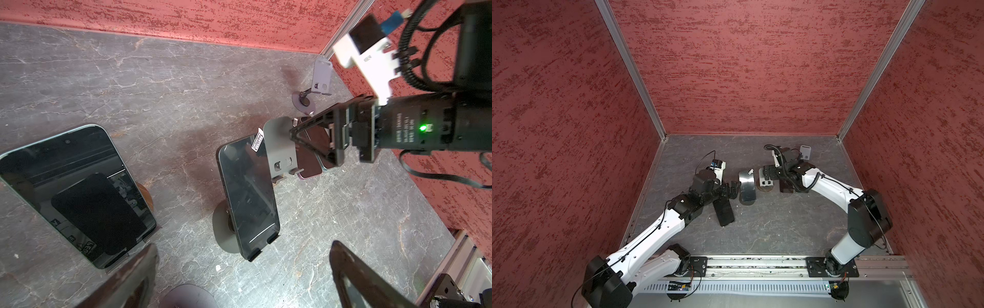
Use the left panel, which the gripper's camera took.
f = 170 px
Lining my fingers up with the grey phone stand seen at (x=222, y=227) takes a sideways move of 33 millimetres to the left.
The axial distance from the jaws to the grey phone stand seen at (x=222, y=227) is 144 millimetres.
